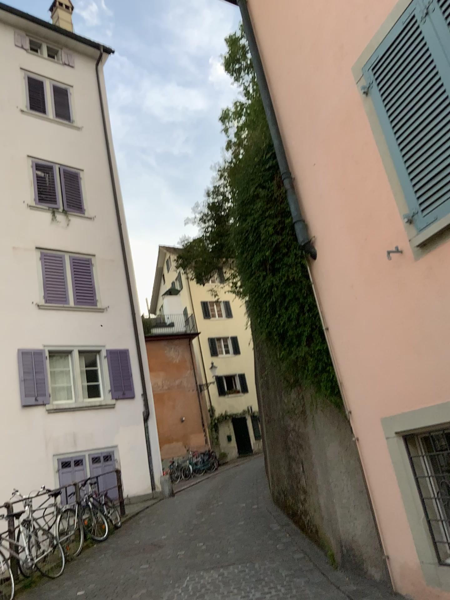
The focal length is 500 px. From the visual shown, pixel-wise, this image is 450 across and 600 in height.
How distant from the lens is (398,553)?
3.93 m

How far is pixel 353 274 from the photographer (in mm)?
4223

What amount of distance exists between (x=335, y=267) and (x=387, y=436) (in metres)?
1.49

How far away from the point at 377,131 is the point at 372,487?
2.86m

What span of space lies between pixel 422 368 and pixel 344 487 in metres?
1.71

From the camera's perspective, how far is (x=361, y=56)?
3.92m

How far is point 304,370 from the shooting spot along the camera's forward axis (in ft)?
16.2

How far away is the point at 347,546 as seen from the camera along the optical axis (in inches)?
181

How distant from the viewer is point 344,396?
4543 mm

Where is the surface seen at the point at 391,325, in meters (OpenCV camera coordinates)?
(1.25, 0.21, 3.80)

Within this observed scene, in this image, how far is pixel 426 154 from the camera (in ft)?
11.0

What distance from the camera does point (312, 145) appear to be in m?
4.70

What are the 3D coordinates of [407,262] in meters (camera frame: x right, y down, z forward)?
(1.29, -0.26, 3.58)

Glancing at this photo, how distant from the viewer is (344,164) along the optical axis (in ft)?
13.8

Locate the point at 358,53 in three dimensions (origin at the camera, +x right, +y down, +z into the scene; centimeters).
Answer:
(104, -192, 395)
